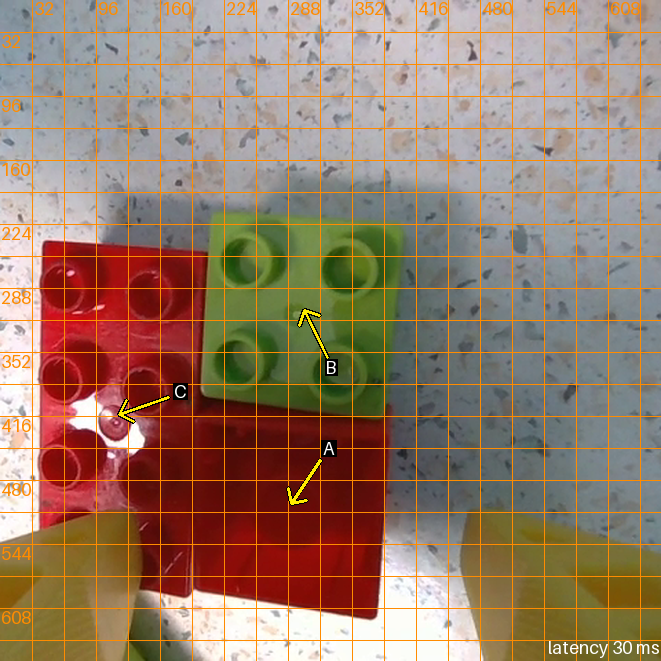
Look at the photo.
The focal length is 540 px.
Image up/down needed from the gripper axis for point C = up
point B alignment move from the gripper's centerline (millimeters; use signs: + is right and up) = [1, 38]
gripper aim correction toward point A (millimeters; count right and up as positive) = [-2, 8]
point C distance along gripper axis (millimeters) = 12
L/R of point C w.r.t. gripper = left
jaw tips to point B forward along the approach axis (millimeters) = 11
